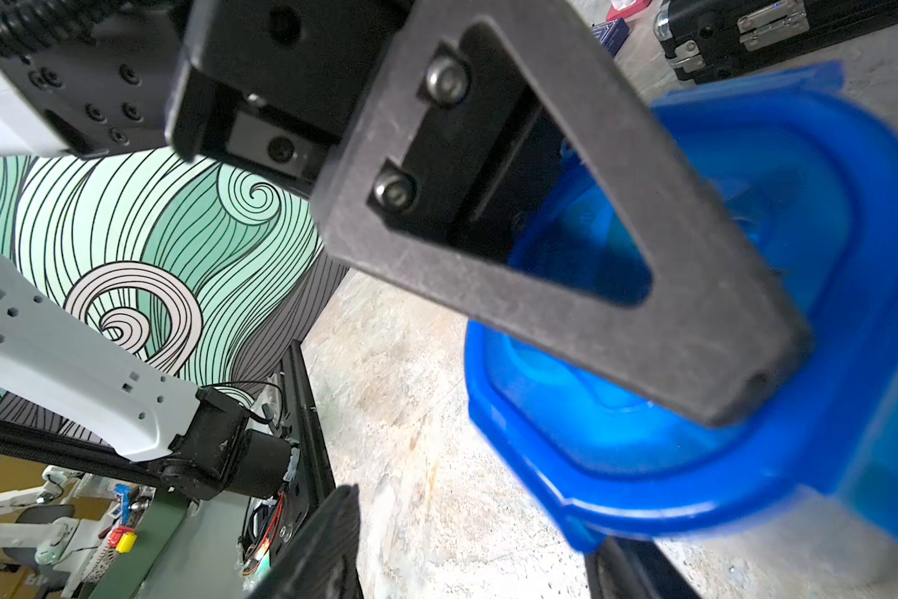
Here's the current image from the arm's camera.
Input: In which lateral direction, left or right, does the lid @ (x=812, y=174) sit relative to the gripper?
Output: Right.
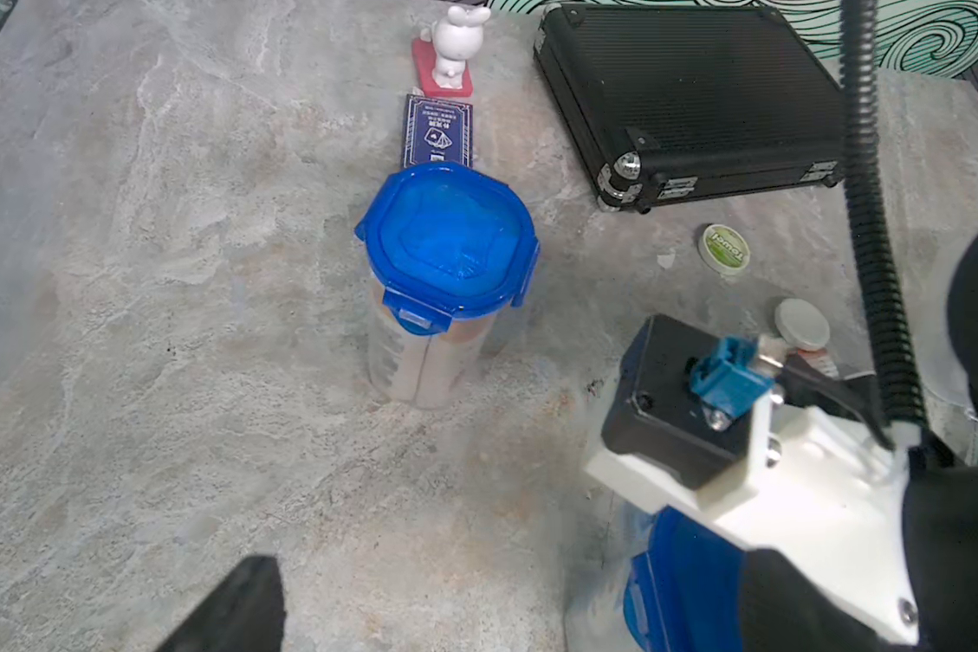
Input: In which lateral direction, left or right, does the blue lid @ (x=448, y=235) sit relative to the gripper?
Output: Left.
